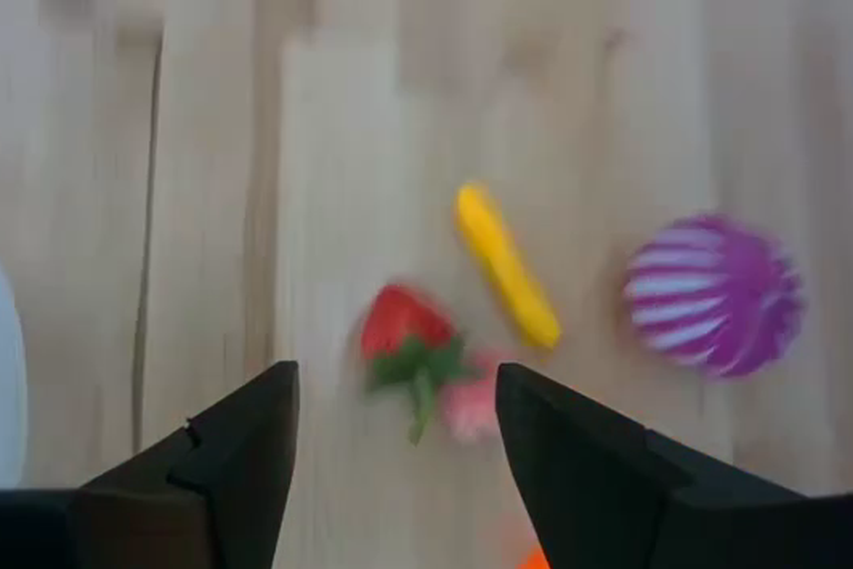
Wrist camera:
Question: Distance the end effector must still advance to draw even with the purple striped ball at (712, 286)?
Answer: 0.059 m.

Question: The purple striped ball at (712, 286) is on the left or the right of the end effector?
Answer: Right.

